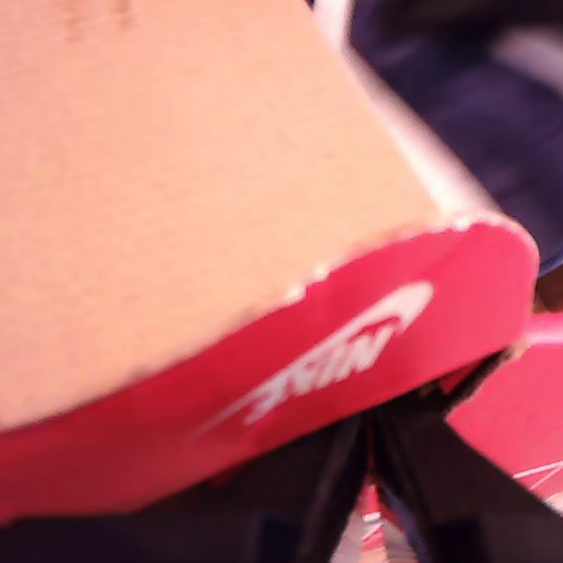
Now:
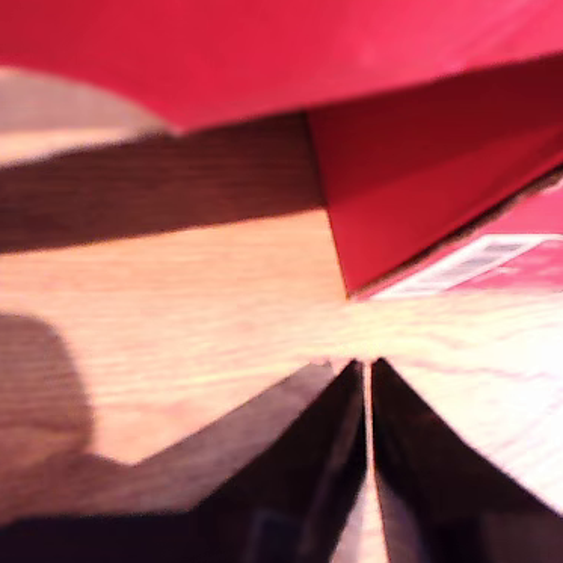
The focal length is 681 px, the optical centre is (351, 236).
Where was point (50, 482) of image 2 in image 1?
out of view
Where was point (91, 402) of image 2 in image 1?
out of view
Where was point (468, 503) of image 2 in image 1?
on the gripper
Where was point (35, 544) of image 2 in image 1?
on the gripper
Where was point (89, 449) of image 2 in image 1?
out of view
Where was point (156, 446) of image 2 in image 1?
out of view
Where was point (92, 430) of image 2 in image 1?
out of view
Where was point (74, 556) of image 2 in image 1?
on the gripper
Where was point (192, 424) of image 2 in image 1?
out of view
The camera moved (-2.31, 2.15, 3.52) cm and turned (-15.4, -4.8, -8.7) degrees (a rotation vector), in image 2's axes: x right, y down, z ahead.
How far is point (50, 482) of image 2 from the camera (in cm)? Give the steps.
Match in image 1: out of view, so can't triangulate
Depth ~ 11.4 cm
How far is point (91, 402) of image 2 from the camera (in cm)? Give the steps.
Match in image 1: out of view, so can't triangulate
Depth ~ 12.3 cm
